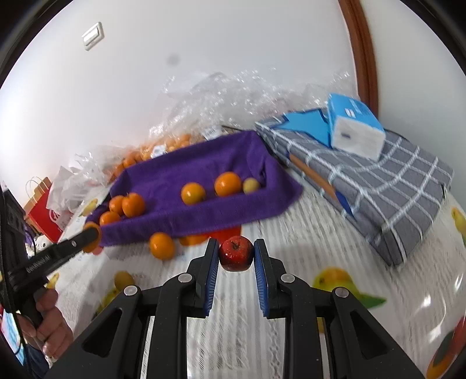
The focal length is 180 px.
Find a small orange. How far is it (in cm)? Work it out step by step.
Pixel: (227, 184)
Edge pixels: (214, 187), (240, 179)
Apparent size = sqrt((240 - 214)^2 + (187 - 179)^2) = 27 px
Actual size ≈ 3.7 cm
Depth = focal length * actual size / apparent size = 180 * 3.7 / 27 = 24.7 cm
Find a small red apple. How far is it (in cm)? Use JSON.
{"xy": [236, 250], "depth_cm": 10.5}
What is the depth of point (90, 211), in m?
0.359
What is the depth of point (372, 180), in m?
0.179
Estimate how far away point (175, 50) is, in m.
0.357
